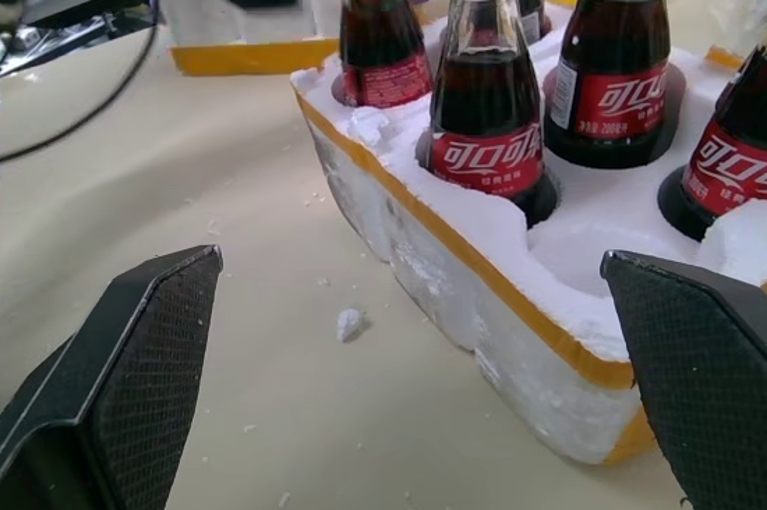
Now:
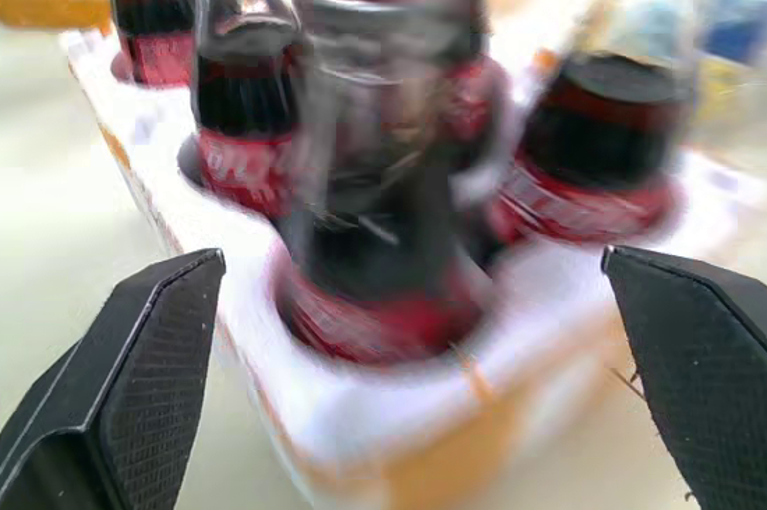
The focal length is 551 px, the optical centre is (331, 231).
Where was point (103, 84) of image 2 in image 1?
[333, 108]
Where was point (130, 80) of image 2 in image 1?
[352, 103]
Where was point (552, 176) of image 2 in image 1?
[751, 144]
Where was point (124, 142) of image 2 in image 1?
[370, 149]
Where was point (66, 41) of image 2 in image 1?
[293, 78]
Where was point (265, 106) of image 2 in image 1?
[501, 109]
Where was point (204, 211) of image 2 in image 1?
[453, 193]
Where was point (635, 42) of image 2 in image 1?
out of view
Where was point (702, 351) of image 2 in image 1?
on the gripper
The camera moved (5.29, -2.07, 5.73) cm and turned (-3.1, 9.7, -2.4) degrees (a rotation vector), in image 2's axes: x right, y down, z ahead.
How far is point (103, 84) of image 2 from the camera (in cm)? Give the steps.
Match in image 1: (333, 108)
Lens distortion: small
With the camera's turn undone = (333, 108) rotated by (3.1, -9.7, 2.4) degrees = (244, 73)
Parallax in x = 244 − 103 = 141 px
Pixels from centre = 244 − 331 = -87 px
Depth = (focal length × move right − pixels from centre × move ahead) ÷ parallax = (551 × 5.29 − (-87) × 5.73) ÷ 141 = (2914.79 − (-498.51)) ÷ 141 = 3413.3 ÷ 141 = 24.2 cm
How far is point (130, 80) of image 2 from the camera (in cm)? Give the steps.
Match in image 1: (352, 103)
Lens distortion: small
With the camera's turn undone = (352, 103) rotated by (3.1, -9.7, 2.4) degrees = (264, 69)
Parallax in x = 264 − 130 = 134 px
Pixels from centre = 264 − 331 = -67 px
Depth = (focal length × move right − pixels from centre × move ahead) ÷ parallax = (551 × 5.29 − (-67) × 5.73) ÷ 134 = (2914.79 − (-383.91)) ÷ 134 = 3298.7 ÷ 134 = 24.6 cm
